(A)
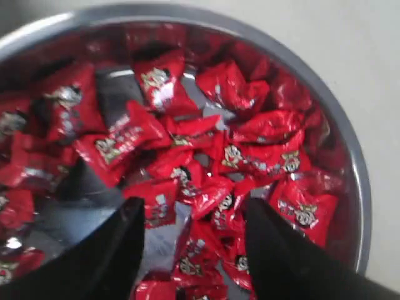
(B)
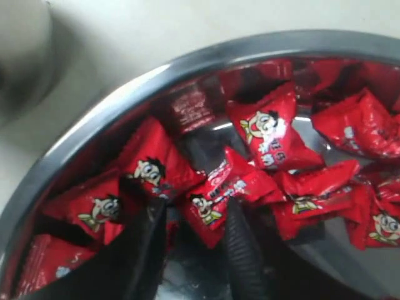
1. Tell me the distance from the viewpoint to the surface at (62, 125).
Looking through the camera, the surface at (62, 125) is about 14.6 centimeters away.
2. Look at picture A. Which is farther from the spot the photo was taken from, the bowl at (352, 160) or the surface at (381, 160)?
Ranking the bowl at (352, 160) and the surface at (381, 160) by depth, the farther comes out as the surface at (381, 160).
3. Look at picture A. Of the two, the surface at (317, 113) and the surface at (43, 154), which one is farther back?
Of the surface at (317, 113) and the surface at (43, 154), the more distant from the viewpoint is the surface at (317, 113).
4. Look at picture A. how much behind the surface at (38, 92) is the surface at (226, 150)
The front-to-back separation from the surface at (38, 92) back to the surface at (226, 150) is 2.9 centimeters.
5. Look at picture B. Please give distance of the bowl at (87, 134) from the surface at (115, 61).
The vector from the bowl at (87, 134) to the surface at (115, 61) has a length of 5.3 centimeters.
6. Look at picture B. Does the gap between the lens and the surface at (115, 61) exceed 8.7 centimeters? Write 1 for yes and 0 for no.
1
